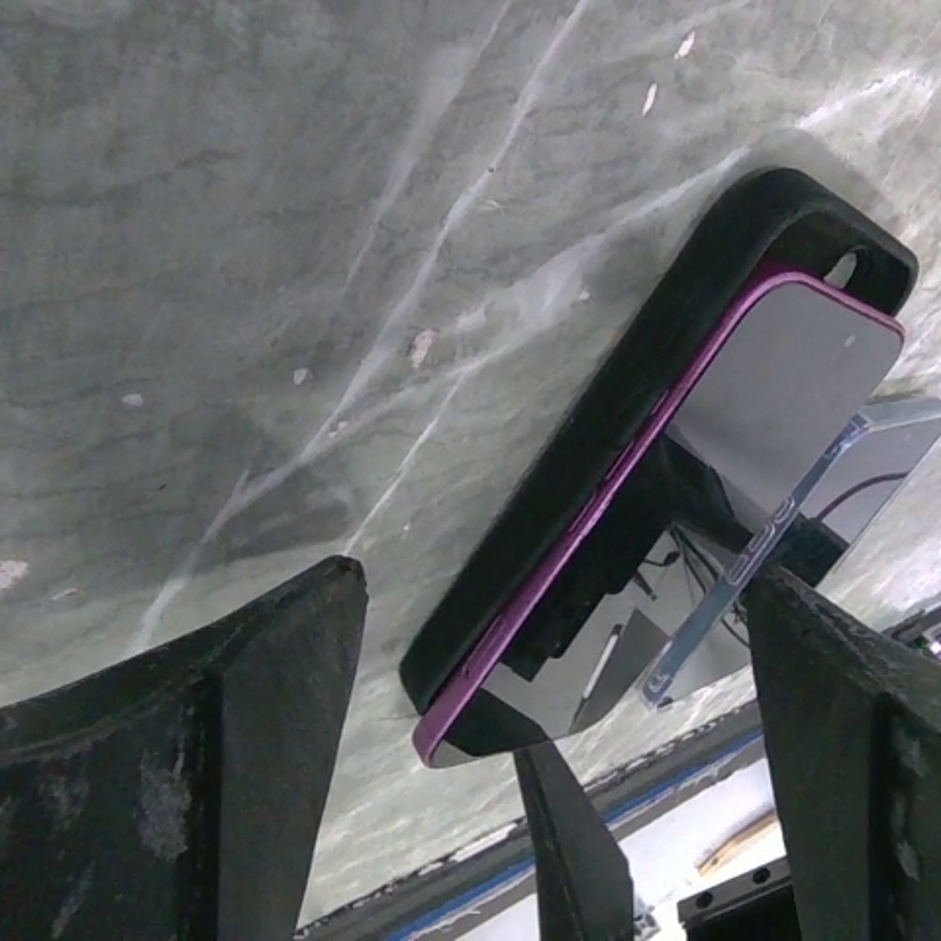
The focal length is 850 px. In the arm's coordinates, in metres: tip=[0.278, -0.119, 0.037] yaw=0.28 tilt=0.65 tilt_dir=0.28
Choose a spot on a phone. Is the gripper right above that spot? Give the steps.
Phone: at (742, 451)
Going straight down, the gripper lands at: (462, 466)
Gap right in the image ≈ 0.059 m
Gap up in the image ≈ -0.018 m
Image right, in the arm's axes = (cos(yaw), sin(yaw)) = (cos(0.28), sin(0.28)) = (0.961, 0.276)
Image up, in the arm's axes = (-sin(yaw), cos(yaw)) = (-0.276, 0.961)
Move = gap right * image right + gap up * image up = 0.059 * (0.961, 0.276) + (-0.018) * (-0.276, 0.961) = (0.062, -0.001) m
Target = tip + move = (0.278, -0.119) + (0.062, -0.001) = (0.340, -0.120) m
Length of the move = sqrt(0.062^2 + (-0.001)^2) = 0.062 m
Lined up (within 0.02 m)? 0.062 >= 0.02, so no
